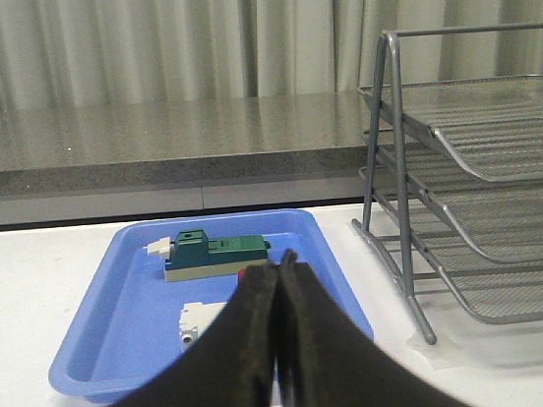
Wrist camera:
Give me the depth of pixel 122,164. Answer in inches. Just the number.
27.9
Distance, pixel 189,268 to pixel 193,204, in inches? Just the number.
8.1
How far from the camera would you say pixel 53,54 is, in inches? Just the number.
42.3
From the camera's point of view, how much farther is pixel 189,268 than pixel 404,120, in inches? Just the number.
4.2
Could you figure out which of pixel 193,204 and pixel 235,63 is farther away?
pixel 235,63
